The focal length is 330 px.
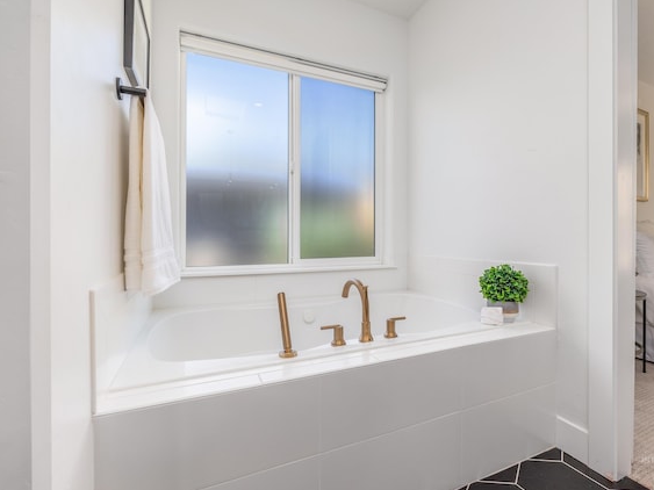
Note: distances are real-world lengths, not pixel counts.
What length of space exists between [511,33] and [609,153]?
903mm

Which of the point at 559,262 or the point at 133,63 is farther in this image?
the point at 559,262

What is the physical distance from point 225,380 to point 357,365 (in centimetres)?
42

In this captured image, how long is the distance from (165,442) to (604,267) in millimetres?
1677

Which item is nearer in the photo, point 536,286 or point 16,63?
point 16,63

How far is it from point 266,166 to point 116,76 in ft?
3.86

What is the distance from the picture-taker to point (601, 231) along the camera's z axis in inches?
52.6

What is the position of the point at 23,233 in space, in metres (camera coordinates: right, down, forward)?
(-0.49, -0.02, 0.56)

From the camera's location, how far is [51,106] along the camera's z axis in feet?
2.04

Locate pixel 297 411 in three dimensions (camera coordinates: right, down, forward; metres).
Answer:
(-0.09, 0.51, 1.03)

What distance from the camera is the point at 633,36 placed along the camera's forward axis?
4.35 ft

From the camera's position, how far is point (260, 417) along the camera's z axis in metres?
0.99

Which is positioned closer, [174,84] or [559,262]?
[559,262]

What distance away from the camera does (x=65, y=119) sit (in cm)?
70

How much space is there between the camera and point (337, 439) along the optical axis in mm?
1082

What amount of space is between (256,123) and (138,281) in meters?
1.43

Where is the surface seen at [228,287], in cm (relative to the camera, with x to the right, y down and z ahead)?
(-60, 26, 208)

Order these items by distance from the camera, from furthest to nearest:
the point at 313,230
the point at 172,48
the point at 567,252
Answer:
the point at 313,230, the point at 172,48, the point at 567,252

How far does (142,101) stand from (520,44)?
1.81 metres

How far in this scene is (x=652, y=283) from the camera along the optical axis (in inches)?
95.8

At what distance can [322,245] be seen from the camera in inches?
96.3

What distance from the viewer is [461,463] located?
1280mm

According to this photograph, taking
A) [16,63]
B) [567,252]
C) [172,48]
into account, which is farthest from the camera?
[172,48]
